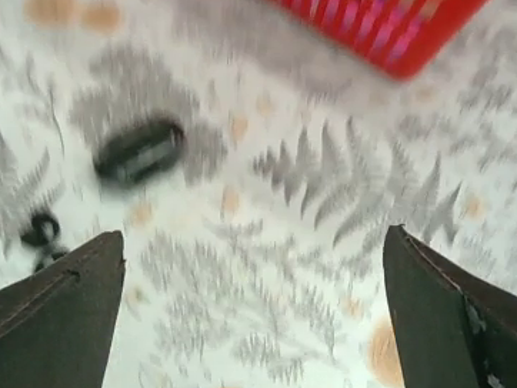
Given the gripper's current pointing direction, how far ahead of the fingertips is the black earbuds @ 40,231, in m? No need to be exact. 0.13 m
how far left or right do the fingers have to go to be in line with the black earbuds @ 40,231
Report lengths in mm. left 143 mm
